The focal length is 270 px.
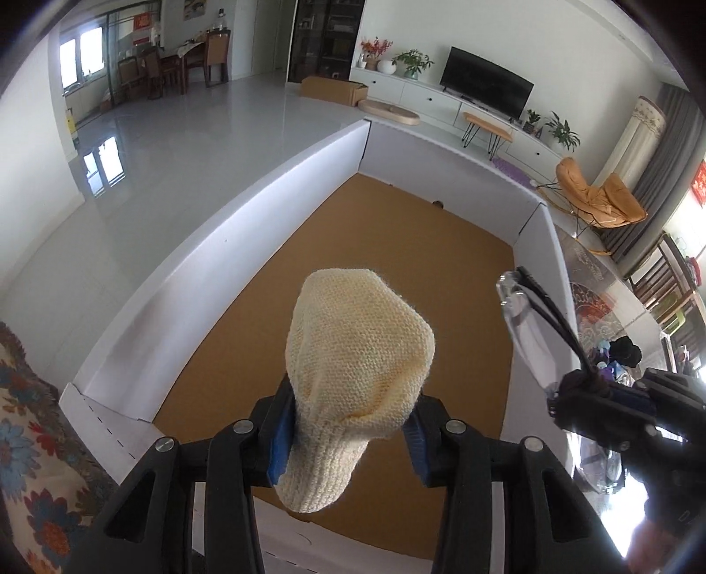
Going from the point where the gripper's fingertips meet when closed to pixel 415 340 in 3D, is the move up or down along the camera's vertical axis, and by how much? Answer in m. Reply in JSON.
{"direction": "up", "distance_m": 0.023}

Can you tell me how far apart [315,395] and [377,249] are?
25.4 centimetres

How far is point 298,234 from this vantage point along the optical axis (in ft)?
1.017

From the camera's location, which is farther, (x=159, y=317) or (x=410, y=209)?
(x=410, y=209)

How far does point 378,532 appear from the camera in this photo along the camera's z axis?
0.157m

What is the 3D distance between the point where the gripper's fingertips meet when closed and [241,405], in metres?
0.119

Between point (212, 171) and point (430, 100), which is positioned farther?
point (430, 100)

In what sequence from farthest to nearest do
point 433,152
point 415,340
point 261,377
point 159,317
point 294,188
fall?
1. point 433,152
2. point 294,188
3. point 261,377
4. point 159,317
5. point 415,340

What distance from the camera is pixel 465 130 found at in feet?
6.781

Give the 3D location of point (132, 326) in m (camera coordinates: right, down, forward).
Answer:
(-0.135, 0.014, 0.132)

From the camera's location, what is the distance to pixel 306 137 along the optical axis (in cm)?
168.2

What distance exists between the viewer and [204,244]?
17.1 cm

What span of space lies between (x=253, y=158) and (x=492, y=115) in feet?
7.182

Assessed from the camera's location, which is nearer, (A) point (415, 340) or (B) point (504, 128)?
(A) point (415, 340)

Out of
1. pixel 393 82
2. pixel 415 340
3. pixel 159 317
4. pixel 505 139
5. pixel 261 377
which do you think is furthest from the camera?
pixel 393 82

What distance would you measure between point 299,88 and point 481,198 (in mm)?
3047

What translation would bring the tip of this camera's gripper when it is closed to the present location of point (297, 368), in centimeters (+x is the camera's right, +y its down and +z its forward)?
(-1.8, -1.2, -3.4)

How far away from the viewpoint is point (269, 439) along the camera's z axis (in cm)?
7.2

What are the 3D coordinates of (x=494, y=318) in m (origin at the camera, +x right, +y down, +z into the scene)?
(0.178, 0.016, 0.292)

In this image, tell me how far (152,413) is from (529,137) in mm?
3033

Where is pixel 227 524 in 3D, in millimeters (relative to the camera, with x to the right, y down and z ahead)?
(-26, 48, 40)

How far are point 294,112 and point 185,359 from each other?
2.520 meters

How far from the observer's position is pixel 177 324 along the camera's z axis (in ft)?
0.578

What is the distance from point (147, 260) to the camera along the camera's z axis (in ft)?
3.056

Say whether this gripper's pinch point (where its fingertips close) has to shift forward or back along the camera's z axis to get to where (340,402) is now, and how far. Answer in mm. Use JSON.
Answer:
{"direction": "back", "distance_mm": 45}

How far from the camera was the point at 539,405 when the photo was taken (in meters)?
0.188

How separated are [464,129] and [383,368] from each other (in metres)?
2.878
